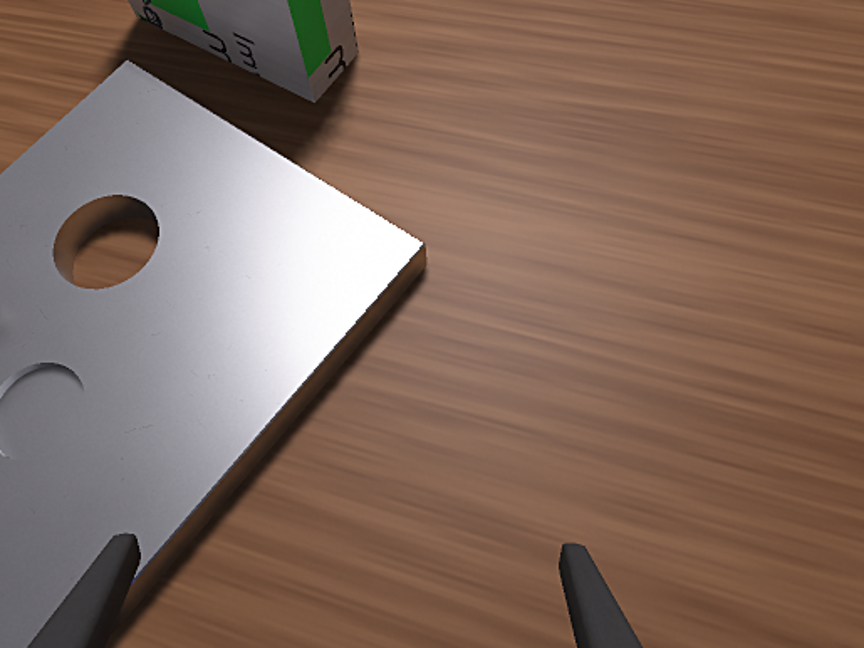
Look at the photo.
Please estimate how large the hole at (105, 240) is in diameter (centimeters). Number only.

3.4

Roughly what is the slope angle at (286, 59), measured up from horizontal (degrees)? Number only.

90

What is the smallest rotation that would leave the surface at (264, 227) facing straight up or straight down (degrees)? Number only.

0

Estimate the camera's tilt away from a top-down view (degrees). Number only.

26

